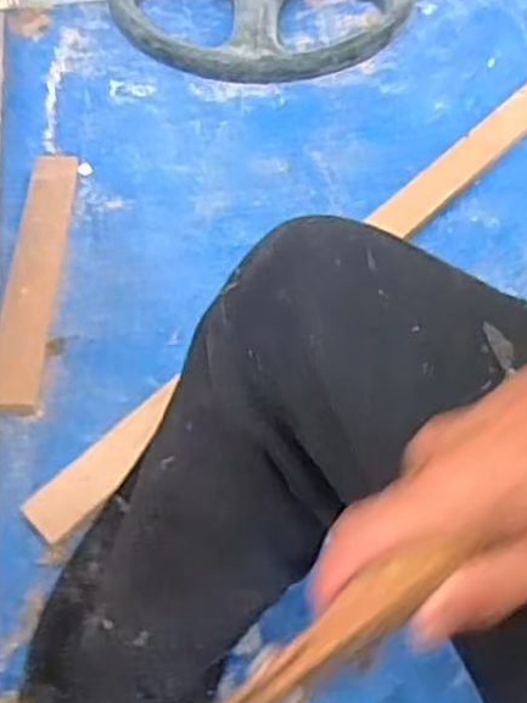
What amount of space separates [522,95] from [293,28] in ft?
1.184

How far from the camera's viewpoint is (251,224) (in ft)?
3.167

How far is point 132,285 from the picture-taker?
0.923 metres

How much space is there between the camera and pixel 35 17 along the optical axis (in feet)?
4.031

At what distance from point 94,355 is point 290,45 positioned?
0.579 metres

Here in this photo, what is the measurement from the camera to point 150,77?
1154mm

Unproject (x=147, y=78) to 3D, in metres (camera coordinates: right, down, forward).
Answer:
(-0.164, -0.392, 1.152)

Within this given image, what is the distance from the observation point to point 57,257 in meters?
0.943

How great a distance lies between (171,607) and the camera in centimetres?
55.7

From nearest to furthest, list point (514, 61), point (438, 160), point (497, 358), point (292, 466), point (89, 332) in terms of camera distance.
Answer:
1. point (497, 358)
2. point (292, 466)
3. point (89, 332)
4. point (438, 160)
5. point (514, 61)

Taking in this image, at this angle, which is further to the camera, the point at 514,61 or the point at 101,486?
the point at 514,61

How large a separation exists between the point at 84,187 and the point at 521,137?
1.875 ft

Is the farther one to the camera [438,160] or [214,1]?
[214,1]

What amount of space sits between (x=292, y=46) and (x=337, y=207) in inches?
12.78

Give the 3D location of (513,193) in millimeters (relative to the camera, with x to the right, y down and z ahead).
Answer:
(315, -202, 1007)

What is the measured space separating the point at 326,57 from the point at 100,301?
20.35 inches

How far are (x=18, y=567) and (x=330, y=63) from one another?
79.4 centimetres

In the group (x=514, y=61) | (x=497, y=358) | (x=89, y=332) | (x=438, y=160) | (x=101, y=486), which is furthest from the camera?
(x=514, y=61)

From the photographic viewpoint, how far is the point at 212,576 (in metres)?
0.552

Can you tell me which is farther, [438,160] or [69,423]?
[438,160]

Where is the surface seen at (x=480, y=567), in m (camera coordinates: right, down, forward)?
(0.084, 0.082, 0.318)

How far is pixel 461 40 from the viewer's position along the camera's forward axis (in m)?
1.171

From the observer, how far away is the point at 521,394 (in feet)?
1.102
